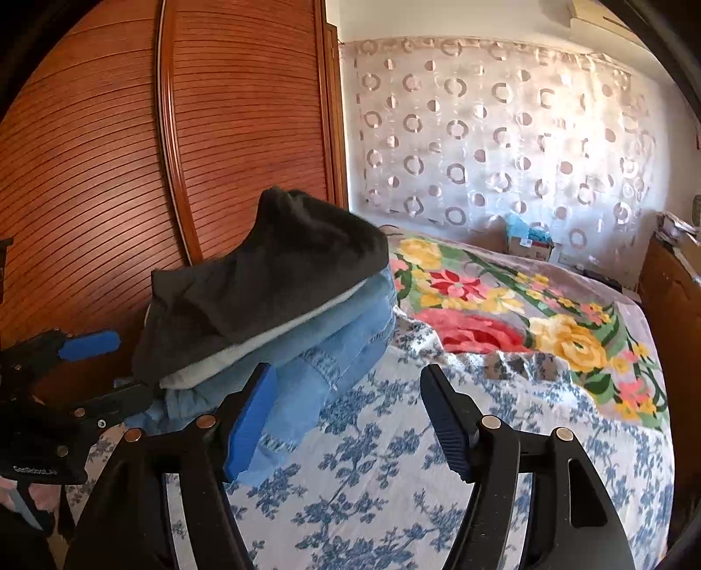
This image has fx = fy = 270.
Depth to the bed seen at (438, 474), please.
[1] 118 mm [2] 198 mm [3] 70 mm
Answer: [2]
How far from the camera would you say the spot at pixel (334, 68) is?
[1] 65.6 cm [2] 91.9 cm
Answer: [2]
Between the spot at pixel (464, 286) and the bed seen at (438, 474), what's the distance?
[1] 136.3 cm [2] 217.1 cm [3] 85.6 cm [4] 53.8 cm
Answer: [3]
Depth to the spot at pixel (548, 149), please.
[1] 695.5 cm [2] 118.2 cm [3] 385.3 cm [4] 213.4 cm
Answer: [2]
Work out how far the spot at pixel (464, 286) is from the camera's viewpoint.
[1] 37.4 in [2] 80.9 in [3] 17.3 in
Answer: [1]
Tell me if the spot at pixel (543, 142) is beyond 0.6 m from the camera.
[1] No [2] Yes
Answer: [2]
